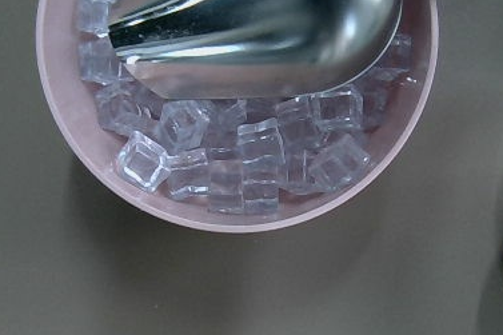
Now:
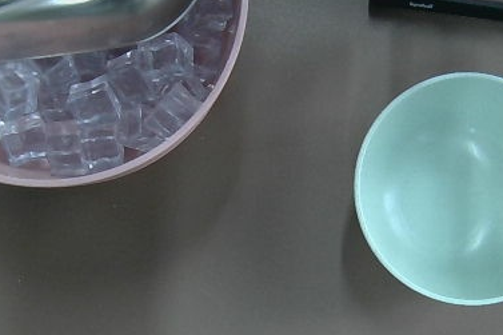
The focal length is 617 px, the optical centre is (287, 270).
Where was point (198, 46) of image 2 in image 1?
[366, 95]
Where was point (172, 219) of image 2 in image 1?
[310, 260]
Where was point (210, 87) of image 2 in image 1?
[374, 138]
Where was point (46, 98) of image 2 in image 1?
[212, 135]
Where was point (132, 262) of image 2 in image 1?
[267, 299]
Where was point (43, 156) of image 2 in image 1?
[202, 192]
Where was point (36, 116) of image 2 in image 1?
[202, 153]
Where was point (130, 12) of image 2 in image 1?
[314, 63]
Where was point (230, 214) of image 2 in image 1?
[368, 260]
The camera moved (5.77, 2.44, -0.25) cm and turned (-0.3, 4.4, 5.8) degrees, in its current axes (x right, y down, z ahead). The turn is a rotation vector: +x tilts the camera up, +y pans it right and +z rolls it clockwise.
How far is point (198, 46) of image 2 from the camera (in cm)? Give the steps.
Match in image 1: (366, 95)
Lens distortion: small
Corrected for the turn = (366, 95) rotated by (0.3, -4.4, -5.8) degrees = (300, 88)
Shift in x = 300 − 198 = 102 px
Pixels from centre = 300 − 287 = 13 px
Depth = (focal length × move right − pixels from centre × move ahead) / shift = (617 × 5.77 − 13 × (-0.25)) / 102 = (3560.09 − (-3.25)) / 102 = 3563.34 / 102 = 34.9 cm
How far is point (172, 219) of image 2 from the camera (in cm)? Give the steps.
Match in image 1: (310, 260)
Lens distortion: small
Corrected for the turn = (310, 260) rotated by (0.3, -4.4, -5.8) degrees = (261, 257)
Shift in x = 261 − 172 = 89 px
Pixels from centre = 261 − 287 = -26 px
Depth = (focal length × move right − pixels from centre × move ahead) / shift = (617 × 5.77 − (-26) × (-0.25)) / 89 = (3560.09 − 6.5) / 89 = 3553.59 / 89 = 39.9 cm
